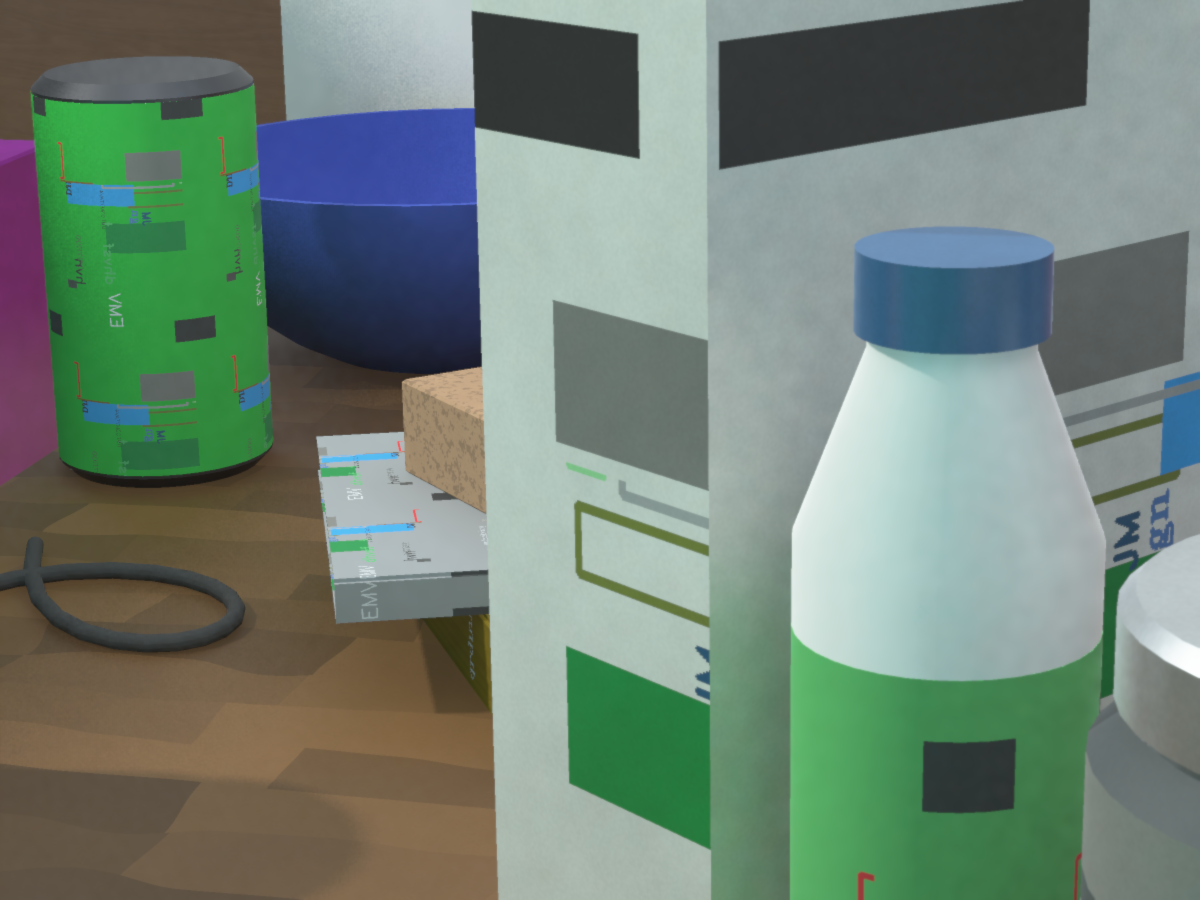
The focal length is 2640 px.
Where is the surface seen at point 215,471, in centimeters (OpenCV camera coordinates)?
(-11.6, 0.6, 79.8)

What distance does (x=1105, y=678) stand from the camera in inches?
20.02

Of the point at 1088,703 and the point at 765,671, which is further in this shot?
the point at 765,671

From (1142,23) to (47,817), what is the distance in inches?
11.11

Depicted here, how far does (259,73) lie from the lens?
4.193m

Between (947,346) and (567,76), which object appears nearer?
(947,346)

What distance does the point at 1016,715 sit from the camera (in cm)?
39.6

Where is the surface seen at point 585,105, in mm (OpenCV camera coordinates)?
(-2, -57, 434)

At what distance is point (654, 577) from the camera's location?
0.444m

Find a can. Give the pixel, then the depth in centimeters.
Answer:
[154,268], 77.5 centimeters

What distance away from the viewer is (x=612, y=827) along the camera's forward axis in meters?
0.467

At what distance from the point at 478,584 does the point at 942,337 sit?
24.7 centimetres

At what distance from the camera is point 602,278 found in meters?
0.439

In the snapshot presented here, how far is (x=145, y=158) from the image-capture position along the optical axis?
2.511 feet

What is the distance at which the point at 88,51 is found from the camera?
4446 mm

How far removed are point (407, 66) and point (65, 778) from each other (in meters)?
0.513

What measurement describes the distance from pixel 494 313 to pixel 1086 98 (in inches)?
4.40

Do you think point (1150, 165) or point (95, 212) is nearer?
point (1150, 165)
